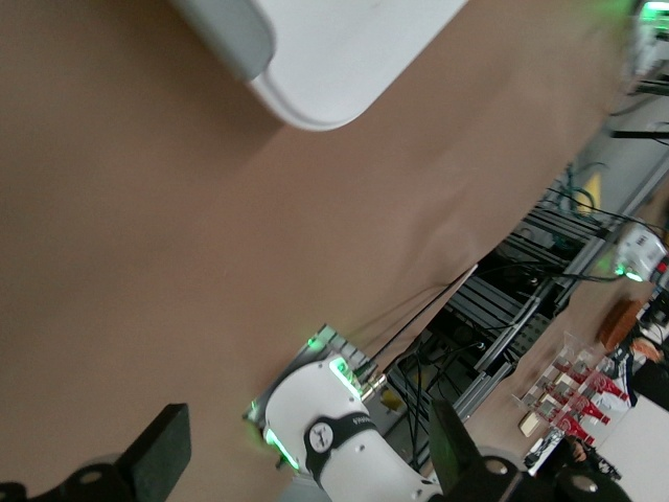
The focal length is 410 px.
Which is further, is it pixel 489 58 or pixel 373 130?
pixel 489 58

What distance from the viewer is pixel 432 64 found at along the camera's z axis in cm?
54.9

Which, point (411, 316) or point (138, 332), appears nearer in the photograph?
point (138, 332)

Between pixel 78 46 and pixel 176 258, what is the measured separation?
0.218 meters

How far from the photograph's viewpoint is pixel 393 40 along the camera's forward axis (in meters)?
0.310

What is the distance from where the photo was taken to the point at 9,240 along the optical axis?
0.353 m

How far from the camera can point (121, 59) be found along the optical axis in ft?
1.123

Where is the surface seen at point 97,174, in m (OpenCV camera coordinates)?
(-0.221, -0.075, 0.370)

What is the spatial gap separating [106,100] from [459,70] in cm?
46.5

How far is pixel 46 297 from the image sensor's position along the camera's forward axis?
15.40 inches

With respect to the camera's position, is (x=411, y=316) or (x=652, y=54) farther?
(x=652, y=54)

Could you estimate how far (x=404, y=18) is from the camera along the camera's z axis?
0.306 metres

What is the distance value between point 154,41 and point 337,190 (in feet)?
0.899

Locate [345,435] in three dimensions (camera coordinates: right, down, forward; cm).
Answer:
(1.1, 25.9, 58.1)

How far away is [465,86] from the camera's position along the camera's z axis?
60.7 centimetres

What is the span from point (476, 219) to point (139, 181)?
612mm

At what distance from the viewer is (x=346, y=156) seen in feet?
1.750

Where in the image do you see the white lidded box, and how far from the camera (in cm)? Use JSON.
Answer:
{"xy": [345, 62], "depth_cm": 29.4}
